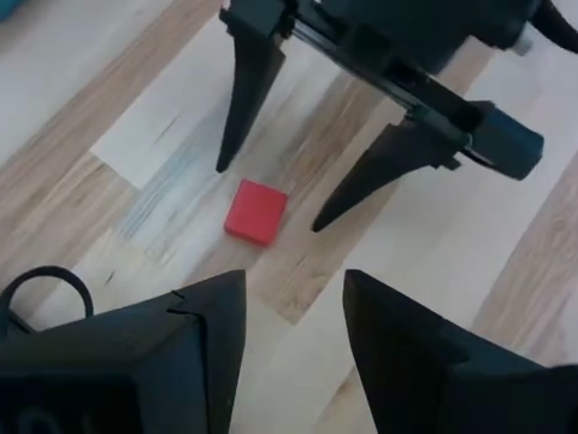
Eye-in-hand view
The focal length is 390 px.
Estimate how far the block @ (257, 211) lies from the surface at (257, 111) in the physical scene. 5.5 centimetres.
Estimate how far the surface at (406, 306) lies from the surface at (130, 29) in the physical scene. 26.7 centimetres.
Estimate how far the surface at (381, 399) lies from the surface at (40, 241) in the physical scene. 22.8 centimetres.
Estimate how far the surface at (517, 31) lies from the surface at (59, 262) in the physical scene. 25.1 centimetres.
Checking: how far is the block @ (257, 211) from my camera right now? 22.3 centimetres.
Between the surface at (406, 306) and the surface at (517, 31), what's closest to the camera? The surface at (406, 306).
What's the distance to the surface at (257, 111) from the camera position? 20.8 centimetres.
